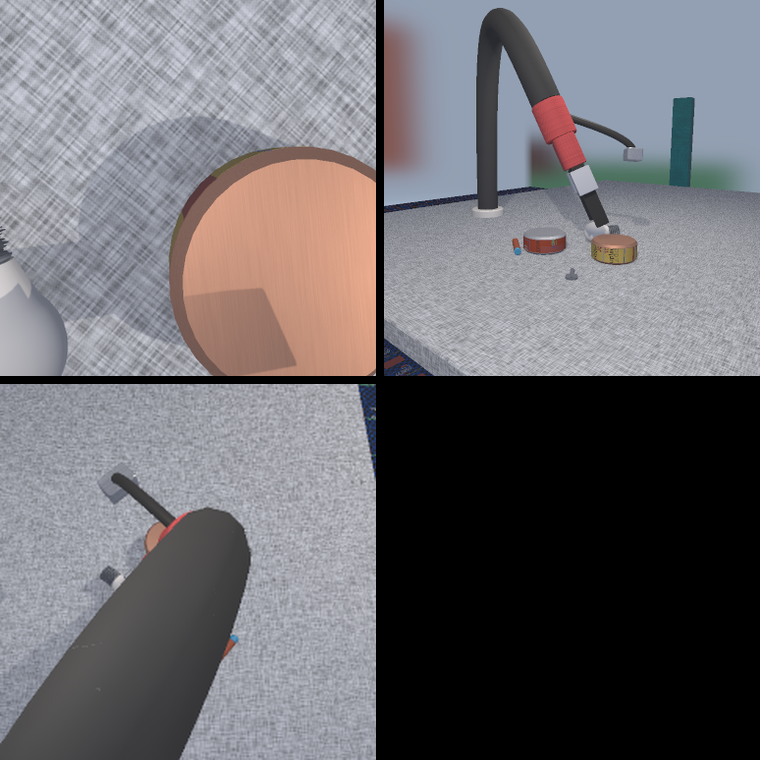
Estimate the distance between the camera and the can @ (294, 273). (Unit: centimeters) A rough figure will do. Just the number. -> 14
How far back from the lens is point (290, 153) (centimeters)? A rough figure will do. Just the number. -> 14
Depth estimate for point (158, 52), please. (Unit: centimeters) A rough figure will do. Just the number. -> 17
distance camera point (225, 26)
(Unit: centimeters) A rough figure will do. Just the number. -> 17
